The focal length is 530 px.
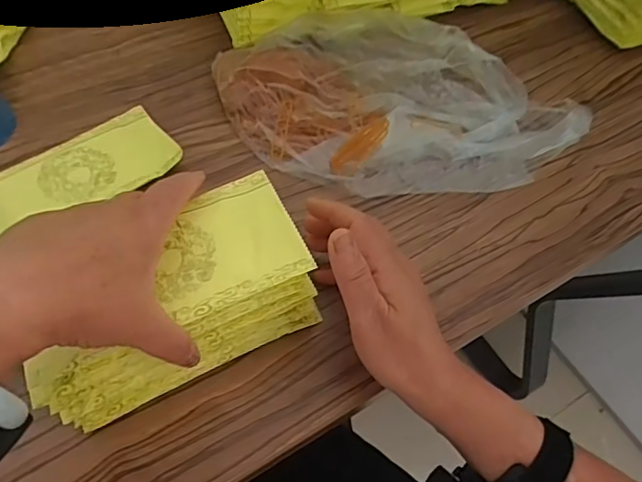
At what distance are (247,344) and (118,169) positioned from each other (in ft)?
0.661

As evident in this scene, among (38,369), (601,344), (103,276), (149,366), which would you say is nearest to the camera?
(103,276)

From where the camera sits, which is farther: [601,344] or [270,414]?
[601,344]

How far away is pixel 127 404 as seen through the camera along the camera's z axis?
0.342 m

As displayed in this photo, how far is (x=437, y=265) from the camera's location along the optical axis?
0.428m

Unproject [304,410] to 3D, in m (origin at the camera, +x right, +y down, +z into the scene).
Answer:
(-0.012, 0.115, 0.357)

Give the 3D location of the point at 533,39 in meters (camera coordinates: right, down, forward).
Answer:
(0.243, -0.230, 0.602)

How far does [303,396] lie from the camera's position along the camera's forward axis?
14.21 inches

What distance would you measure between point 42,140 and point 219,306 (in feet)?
0.948

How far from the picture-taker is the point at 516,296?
413 mm

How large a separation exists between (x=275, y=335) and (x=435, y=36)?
331 millimetres

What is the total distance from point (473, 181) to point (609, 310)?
28.63 inches

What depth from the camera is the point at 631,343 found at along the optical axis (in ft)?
3.430

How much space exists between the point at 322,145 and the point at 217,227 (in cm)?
17.1

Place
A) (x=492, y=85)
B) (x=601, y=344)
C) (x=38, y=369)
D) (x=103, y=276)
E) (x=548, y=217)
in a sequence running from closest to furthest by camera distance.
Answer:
(x=103, y=276)
(x=38, y=369)
(x=548, y=217)
(x=492, y=85)
(x=601, y=344)

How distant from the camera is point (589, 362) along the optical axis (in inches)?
44.77

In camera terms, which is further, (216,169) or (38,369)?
(216,169)

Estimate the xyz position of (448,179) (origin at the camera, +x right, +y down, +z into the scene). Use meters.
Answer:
(0.116, -0.056, 0.480)

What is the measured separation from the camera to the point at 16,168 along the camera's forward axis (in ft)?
1.469

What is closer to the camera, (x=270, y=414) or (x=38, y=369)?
(x=38, y=369)

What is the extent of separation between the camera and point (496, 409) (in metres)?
0.311

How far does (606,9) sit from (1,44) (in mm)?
640

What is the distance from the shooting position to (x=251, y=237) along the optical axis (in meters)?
0.338
